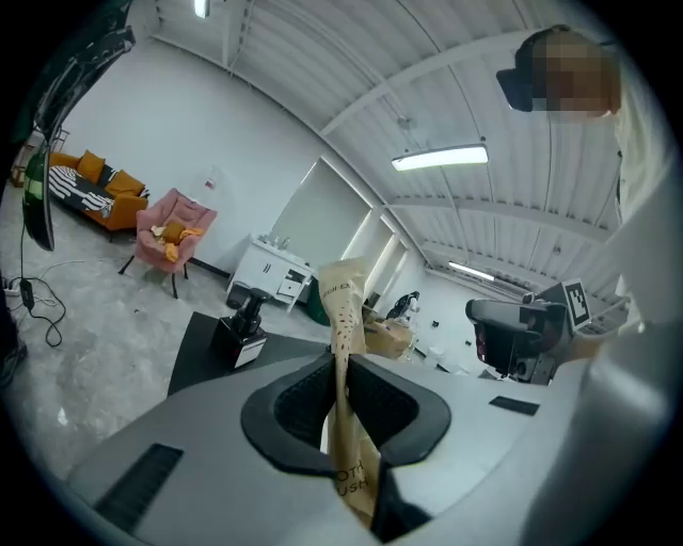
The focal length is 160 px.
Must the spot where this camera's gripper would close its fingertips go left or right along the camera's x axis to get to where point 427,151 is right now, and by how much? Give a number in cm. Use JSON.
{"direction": "right", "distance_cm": 95.5}

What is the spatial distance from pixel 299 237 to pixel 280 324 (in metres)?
1.559

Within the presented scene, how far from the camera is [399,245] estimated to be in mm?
4372

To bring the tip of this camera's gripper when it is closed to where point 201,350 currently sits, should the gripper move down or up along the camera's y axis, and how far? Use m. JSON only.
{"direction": "down", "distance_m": 0.086}

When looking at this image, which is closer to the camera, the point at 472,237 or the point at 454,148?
the point at 454,148

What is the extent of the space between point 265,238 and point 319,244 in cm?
110.7

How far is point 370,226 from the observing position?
3560 millimetres

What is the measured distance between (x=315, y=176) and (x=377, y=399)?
3116 mm

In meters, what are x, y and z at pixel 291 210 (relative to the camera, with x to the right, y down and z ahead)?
(-0.855, -1.074, 2.566)

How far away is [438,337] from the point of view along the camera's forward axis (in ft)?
14.097

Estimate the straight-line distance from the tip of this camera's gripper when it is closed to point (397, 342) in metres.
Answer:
3.003

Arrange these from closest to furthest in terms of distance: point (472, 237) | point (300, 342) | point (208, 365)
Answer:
point (208, 365), point (300, 342), point (472, 237)

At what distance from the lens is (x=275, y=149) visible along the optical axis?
6.654 ft

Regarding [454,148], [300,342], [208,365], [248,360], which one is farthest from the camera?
[454,148]

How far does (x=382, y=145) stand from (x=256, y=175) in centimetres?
194.9

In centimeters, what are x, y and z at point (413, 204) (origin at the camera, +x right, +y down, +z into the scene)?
(137.3, -134.1, 281.1)

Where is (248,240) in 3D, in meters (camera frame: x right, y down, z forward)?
(-1.468, -0.519, 2.278)

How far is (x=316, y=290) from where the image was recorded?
2797 millimetres

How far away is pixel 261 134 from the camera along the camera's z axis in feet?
6.003

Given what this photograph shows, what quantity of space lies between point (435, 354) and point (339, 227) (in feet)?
13.497

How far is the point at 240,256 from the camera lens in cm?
228.5

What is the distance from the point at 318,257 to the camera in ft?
10.373

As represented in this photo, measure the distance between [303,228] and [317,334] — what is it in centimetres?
182.0

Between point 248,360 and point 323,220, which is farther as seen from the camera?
point 323,220

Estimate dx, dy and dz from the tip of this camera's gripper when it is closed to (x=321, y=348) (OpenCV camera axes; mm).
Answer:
(-73, 184, 371)

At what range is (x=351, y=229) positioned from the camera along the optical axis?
338.4 centimetres

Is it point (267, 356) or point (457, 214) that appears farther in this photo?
point (457, 214)
